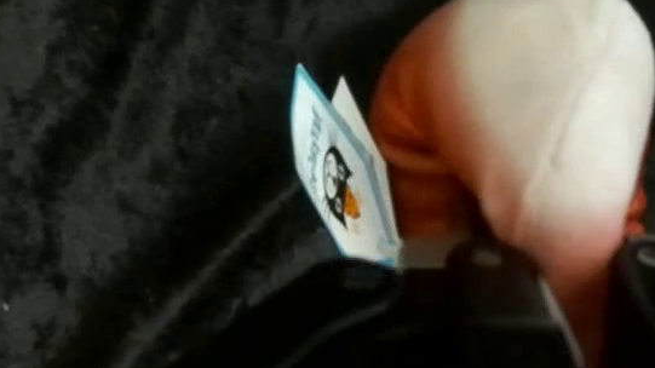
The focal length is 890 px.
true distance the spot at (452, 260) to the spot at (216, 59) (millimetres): 132
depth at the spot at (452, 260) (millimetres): 128
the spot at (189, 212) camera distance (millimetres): 257
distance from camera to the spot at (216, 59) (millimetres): 242
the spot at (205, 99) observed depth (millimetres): 246
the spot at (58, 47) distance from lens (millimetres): 241
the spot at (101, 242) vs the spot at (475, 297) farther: spot at (101, 242)
